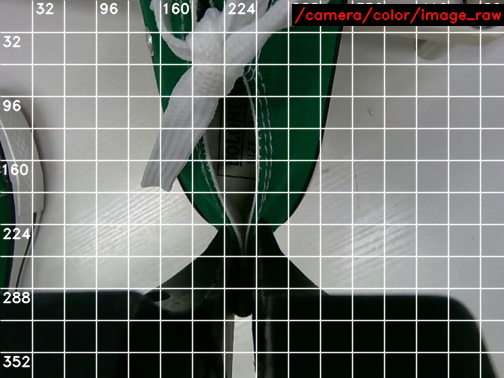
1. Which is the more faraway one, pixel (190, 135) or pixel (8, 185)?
That would be pixel (8, 185).
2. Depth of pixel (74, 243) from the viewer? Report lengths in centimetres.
The camera is 27.0cm from pixel (74, 243).
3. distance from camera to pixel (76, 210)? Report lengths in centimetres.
Its depth is about 26.9cm.
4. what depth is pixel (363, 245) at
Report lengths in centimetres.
26.2cm, roughly.
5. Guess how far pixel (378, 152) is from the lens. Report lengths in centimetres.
Around 25.9cm.
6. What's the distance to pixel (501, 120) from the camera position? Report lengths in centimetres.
Pixel (501, 120) sits about 25.5cm away.
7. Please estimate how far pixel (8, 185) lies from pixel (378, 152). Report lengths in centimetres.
They're about 26.1cm apart.
